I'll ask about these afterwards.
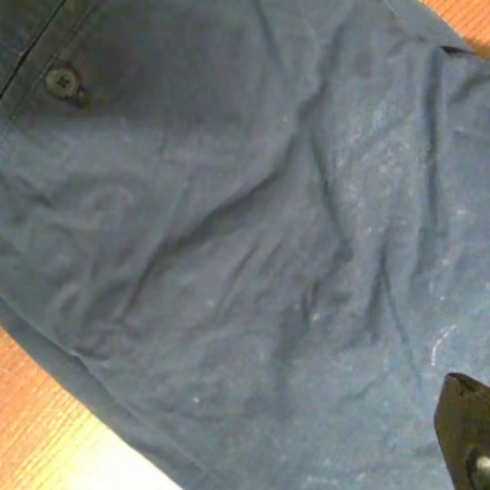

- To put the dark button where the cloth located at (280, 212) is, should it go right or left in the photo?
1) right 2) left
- 1) right
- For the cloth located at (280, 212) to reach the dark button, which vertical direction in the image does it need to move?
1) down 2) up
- 2) up
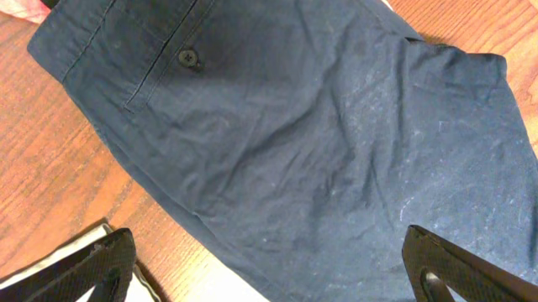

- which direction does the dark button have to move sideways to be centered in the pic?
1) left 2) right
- 2) right
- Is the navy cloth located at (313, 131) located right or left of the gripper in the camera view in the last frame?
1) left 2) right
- 2) right
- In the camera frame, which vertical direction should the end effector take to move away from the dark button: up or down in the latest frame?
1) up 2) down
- 2) down
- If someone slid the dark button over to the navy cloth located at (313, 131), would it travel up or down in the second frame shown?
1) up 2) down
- 2) down
